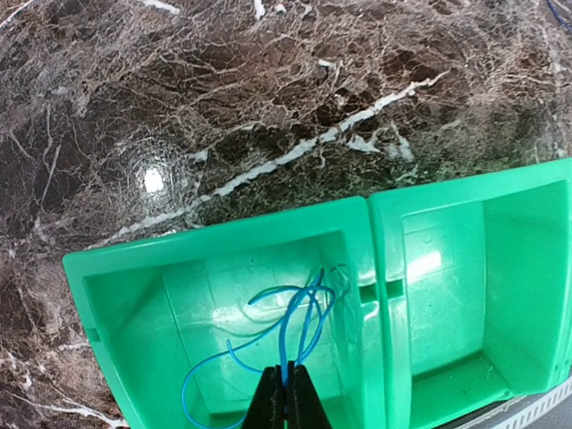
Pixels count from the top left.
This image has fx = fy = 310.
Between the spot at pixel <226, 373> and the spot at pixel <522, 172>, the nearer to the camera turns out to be the spot at pixel <522, 172>.
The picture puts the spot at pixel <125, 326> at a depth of 0.122 meters.
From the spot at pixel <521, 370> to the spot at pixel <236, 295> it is 0.202 meters.
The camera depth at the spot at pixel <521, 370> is 0.143 meters.
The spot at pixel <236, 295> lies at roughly 0.183 meters from the camera.
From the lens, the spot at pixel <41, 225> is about 0.178 meters away.
